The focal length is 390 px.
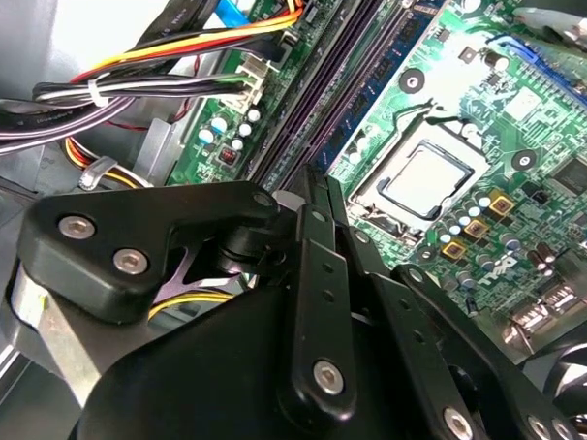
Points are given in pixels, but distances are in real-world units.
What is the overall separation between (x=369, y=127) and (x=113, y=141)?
0.145 m

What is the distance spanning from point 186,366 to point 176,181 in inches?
6.68

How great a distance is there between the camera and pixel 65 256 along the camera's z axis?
0.223 ft

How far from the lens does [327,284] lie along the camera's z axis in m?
0.089

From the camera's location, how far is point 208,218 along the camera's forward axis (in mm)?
99

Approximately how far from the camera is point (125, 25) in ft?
0.620

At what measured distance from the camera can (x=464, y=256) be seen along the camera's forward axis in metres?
0.236

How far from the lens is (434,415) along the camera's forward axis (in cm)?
6.7

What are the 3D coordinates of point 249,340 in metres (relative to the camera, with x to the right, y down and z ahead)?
(-0.009, 0.023, 0.074)

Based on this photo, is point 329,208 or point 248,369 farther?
point 329,208

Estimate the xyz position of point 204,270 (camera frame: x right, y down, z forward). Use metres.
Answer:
(-0.026, 0.015, 0.110)

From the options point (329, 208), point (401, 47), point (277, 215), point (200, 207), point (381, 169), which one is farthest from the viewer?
point (381, 169)

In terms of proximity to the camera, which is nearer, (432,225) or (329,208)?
(329,208)

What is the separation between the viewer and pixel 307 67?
17.5 cm

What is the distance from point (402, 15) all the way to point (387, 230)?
114 mm

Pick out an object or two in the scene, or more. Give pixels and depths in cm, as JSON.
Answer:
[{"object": "green motherboard", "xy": [492, 91], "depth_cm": 18.2}]

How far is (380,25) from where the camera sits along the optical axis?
16.4cm

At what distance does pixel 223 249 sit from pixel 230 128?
3.91 inches
